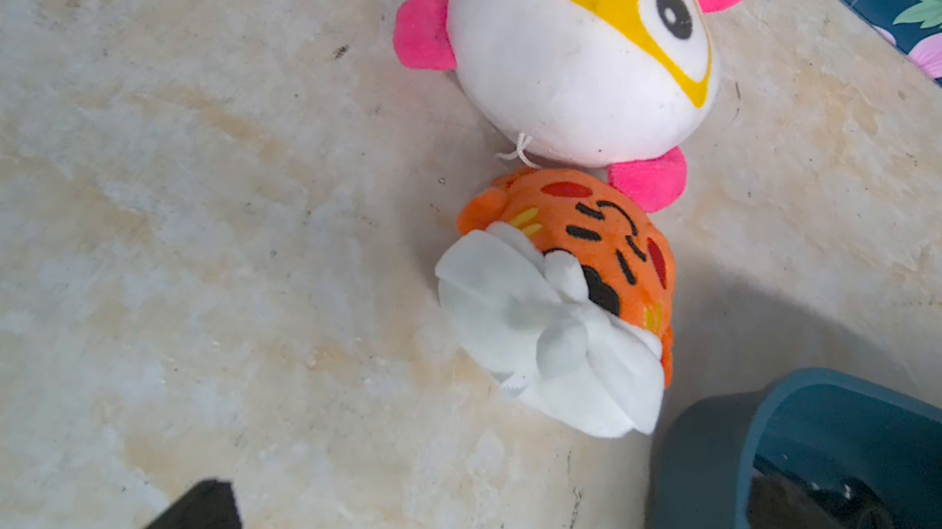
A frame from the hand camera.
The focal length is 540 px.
Relative to the TCP, is the small orange plush seen at 572,212 off to the right? Yes
Is the orange plush toy seen at 556,275 on the gripper's right or left side? Right
Along the gripper's pointing direction, would the small orange plush seen at 572,212 lie beyond a 30 cm advance? No
